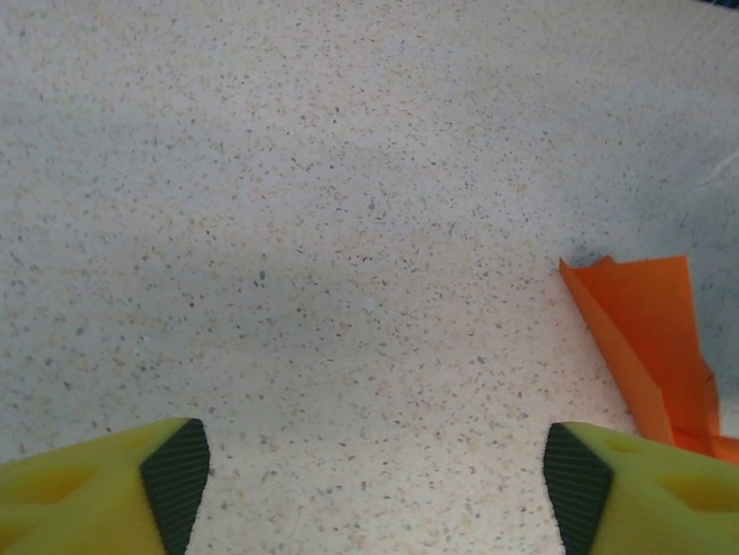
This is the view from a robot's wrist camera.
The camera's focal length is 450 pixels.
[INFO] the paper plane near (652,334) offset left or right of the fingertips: 15.9 centimeters right
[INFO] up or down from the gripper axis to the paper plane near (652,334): down
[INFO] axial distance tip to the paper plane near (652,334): 14.9 centimeters
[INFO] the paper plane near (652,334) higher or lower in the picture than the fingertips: higher
